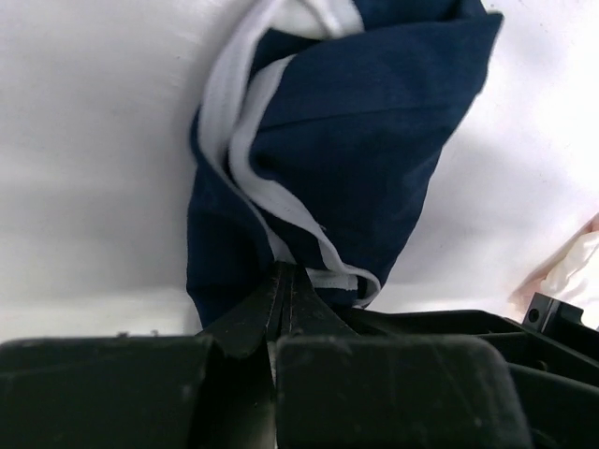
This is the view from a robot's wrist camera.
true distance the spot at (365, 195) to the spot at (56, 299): 4 inches
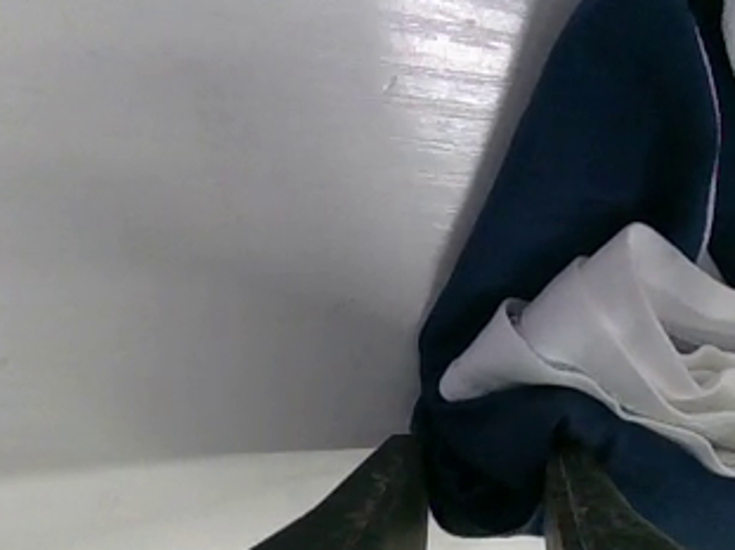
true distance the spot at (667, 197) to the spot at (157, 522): 4 inches
